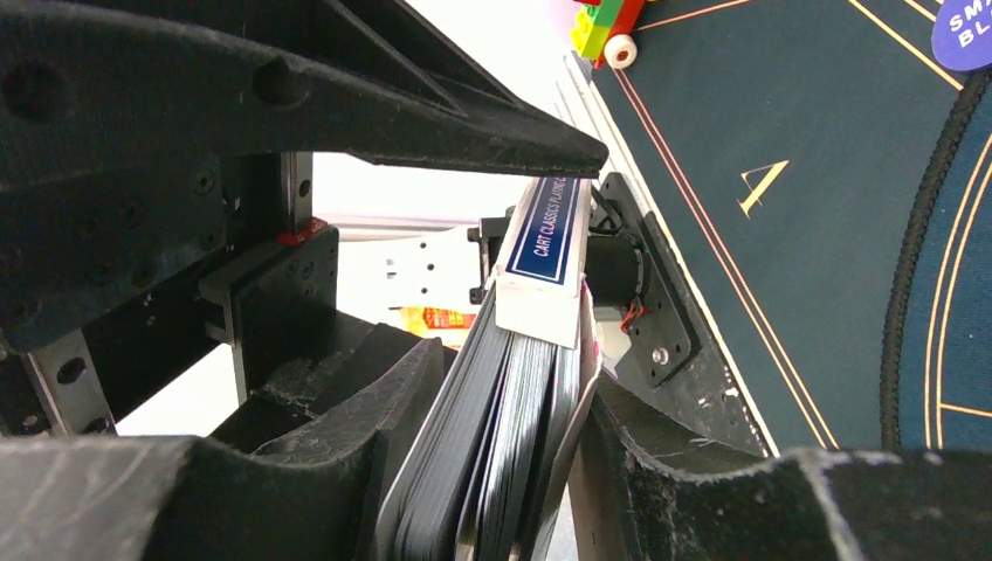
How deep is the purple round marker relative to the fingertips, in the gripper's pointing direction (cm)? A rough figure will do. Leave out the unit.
14
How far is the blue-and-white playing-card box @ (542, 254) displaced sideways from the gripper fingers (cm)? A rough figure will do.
right 1
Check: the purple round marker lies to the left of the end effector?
no
